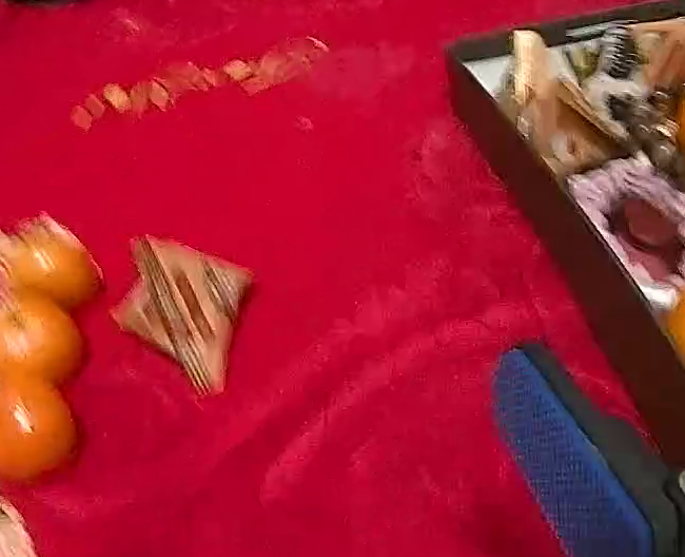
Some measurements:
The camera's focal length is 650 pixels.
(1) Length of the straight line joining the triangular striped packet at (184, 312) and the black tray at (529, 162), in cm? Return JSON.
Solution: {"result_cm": 15.2}
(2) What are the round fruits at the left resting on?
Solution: A red cloth
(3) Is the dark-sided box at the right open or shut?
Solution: Open
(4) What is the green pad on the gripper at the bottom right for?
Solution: The pad is blue, not green; its purpose looks like gripping.
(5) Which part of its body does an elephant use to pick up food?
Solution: An elephant uses its trunk to pick up food.
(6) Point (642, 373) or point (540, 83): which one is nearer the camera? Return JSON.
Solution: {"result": "point (642, 373)"}
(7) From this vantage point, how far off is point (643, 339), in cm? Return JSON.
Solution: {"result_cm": 19.1}
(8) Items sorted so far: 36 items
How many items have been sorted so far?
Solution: So far, 36 items have been sorted.
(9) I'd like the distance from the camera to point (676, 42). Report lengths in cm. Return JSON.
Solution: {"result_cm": 28.1}
